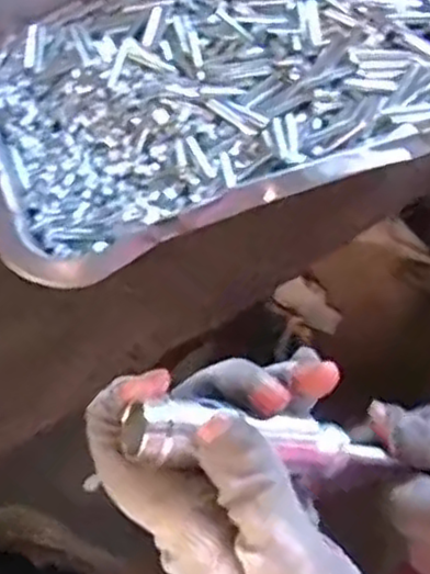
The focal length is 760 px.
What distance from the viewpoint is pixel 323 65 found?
37.6cm

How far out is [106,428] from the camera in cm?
27.2

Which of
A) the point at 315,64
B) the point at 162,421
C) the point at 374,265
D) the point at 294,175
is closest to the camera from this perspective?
the point at 162,421

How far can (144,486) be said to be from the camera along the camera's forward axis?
0.868 ft

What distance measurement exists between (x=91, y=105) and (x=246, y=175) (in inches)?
3.44

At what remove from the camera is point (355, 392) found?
0.997 metres

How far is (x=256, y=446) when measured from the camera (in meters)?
0.259

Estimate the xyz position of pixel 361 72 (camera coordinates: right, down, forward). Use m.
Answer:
(0.074, -0.108, 0.374)

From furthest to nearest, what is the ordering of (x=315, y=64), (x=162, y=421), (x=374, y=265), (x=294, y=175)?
(x=374, y=265) > (x=315, y=64) > (x=294, y=175) > (x=162, y=421)

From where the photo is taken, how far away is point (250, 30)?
37.7 centimetres

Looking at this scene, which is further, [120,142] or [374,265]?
[374,265]

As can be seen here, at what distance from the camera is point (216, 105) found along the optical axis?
369 millimetres

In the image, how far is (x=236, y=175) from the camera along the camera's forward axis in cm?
35.8

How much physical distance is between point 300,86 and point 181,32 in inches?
2.72

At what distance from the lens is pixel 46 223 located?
0.344 metres

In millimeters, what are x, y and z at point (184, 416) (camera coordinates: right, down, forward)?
(-10, 43, 265)

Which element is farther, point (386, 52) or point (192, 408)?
point (386, 52)

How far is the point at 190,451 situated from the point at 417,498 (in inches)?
3.86

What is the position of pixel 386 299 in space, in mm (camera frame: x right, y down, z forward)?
(223, 14, 995)

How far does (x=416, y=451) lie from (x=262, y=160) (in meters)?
0.146

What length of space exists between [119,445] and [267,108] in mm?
185

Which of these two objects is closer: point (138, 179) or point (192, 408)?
point (192, 408)

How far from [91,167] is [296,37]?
123mm
